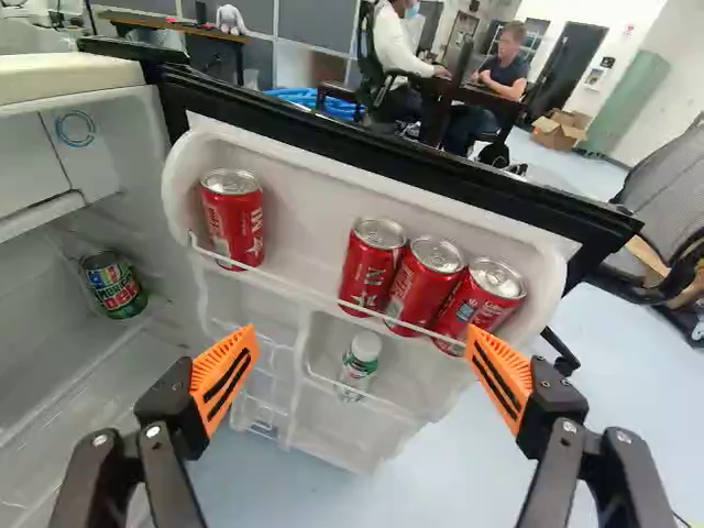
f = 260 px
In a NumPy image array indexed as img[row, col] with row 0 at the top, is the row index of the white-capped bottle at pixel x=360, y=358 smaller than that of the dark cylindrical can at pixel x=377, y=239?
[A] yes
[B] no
[B] no
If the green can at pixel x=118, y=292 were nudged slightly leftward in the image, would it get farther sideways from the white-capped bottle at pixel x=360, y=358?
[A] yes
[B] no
[A] yes
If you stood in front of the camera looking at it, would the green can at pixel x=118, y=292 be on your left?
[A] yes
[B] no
[B] no
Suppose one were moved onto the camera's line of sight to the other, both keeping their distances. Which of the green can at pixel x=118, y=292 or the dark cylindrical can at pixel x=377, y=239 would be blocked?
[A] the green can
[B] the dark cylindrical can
[A] the green can
